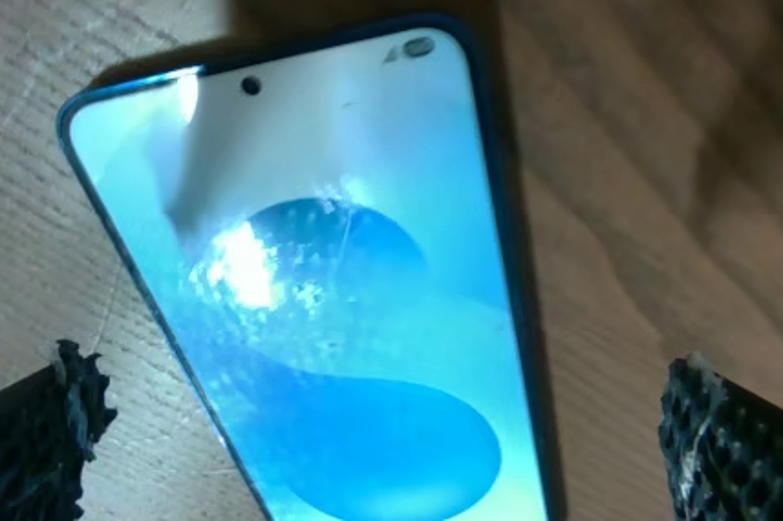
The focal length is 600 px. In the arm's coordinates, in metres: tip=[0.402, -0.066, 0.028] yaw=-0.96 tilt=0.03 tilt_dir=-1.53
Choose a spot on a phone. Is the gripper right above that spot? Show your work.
Phone: pixel (286, 170)
Where the gripper would land: (379, 298)
Error right in the picture ≈ -0.017 m
Error up in the picture ≈ 0.028 m
Picture right, in the arm's axes = (cos(yaw), sin(yaw)) = (cos(-0.96), sin(-0.96)) = (0.574, -0.819)
Picture up, in the arm's axes = (-sin(yaw), cos(yaw)) = (0.819, 0.574)
Move = error right × picture right + error up × picture up = -0.017 × (0.574, -0.819) + 0.028 × (0.819, 0.574) = (0.013, 0.030) m
Goal = tip + move = (0.402, -0.066) + (0.013, 0.030) = (0.415, -0.036) m
Distance to move = √(0.013² + 0.030²) = 0.033 m
Lined up (within 0.02 m)? 0.033 ≥ 0.02, so no
